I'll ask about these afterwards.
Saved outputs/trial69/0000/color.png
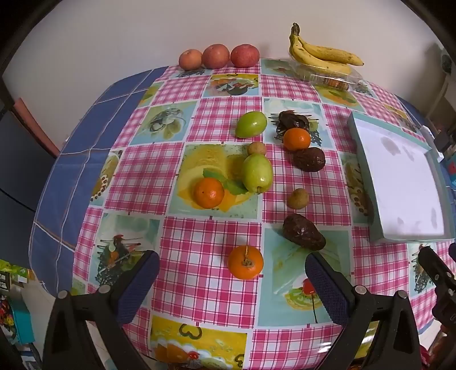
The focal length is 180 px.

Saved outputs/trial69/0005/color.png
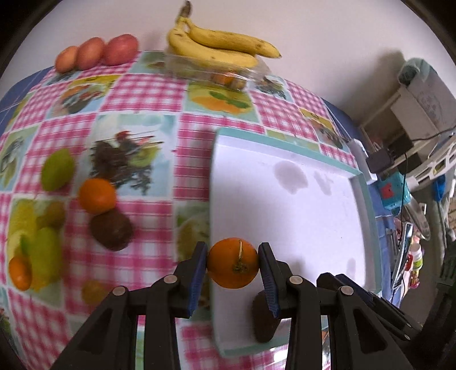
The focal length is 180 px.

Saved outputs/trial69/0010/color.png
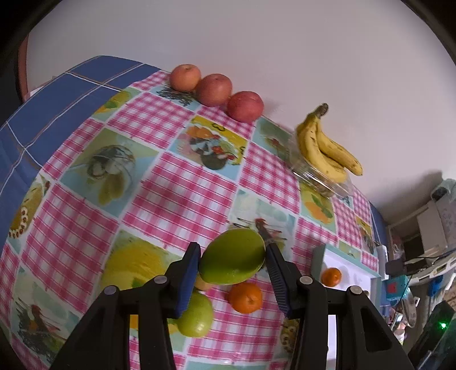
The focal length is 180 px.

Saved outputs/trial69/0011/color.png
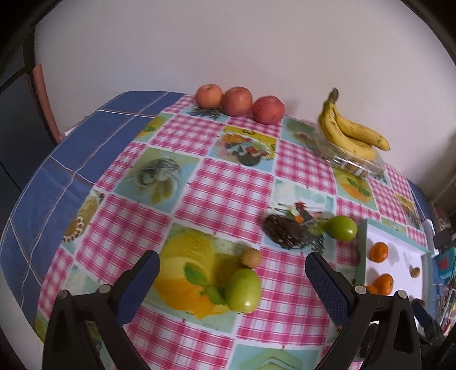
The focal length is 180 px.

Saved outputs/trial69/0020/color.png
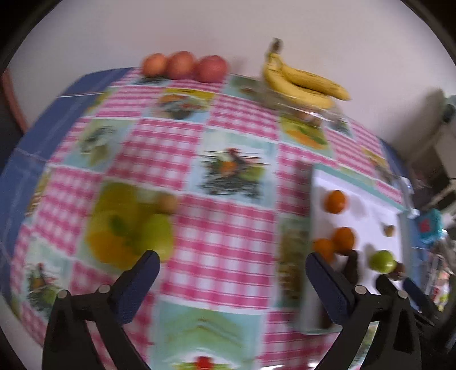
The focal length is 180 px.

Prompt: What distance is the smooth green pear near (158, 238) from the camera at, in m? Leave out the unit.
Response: 0.149

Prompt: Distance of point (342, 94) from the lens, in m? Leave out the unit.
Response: 0.271

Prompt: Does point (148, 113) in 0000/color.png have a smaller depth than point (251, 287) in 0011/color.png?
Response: no

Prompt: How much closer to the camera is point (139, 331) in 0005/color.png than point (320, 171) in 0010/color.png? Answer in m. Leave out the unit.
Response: 0.189

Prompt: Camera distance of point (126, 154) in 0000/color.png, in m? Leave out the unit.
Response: 0.268

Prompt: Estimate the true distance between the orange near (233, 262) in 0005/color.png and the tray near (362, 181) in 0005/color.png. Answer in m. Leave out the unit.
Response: 0.314

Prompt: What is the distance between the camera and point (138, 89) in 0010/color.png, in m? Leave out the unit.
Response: 0.270

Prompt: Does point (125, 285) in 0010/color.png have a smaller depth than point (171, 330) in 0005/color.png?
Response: no

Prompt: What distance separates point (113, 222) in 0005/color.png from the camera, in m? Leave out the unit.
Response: 0.116

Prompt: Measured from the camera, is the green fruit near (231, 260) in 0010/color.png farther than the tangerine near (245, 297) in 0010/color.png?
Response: no

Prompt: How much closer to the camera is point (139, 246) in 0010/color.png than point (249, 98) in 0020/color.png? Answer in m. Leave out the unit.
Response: 0.157

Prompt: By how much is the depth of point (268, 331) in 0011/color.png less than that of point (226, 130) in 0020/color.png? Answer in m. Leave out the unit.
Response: 0.105

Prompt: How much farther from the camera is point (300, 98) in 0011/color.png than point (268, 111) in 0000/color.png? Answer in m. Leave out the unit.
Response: 0.101

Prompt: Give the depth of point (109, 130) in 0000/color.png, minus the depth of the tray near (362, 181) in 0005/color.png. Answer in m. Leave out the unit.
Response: 0.043

